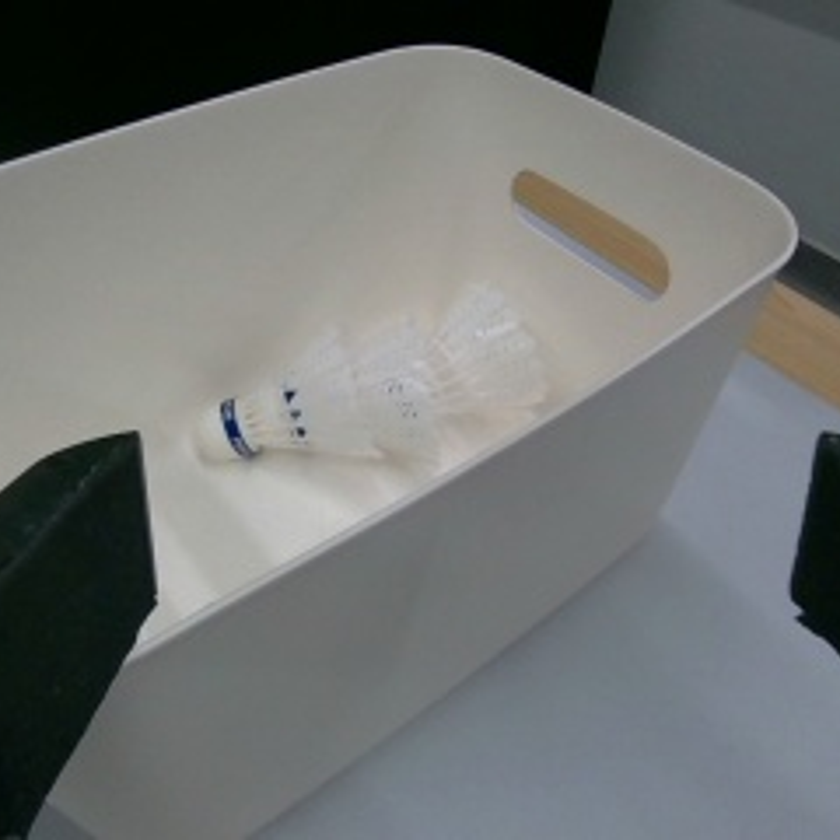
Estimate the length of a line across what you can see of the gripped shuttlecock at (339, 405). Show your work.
True size ≈ 15.3 cm
Opposite edges: (201, 447), (537, 347)
Size in pixels = √((537 - 201)² + (447 - 347)²) = 351 px
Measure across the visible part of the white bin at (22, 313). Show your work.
True size ≈ 22.0 cm
Opposite edges: (212, 102), (408, 715)
Size in pixels = √((408 - 212)² + (715 - 102)²) = 644 px
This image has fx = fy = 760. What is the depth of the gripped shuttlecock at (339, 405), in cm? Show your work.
Distance = focal length × true size / size in pixels = 760 × 15.3 / 351 = 33.1 cm
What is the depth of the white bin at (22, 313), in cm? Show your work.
Distance = focal length × true size / size in pixels = 760 × 22.0 / 644 = 26.0 cm
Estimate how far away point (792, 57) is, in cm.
125.8
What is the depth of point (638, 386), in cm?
19.0
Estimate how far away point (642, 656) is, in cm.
28.6
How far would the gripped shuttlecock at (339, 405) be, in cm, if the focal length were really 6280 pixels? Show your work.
Distance = focal length × true size / size in pixels = 6280 × 15.3 / 351 = 273.7 cm
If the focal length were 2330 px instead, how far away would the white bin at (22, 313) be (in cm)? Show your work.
Distance = focal length × true size / size in pixels = 2330 × 22.0 / 644 = 79.6 cm
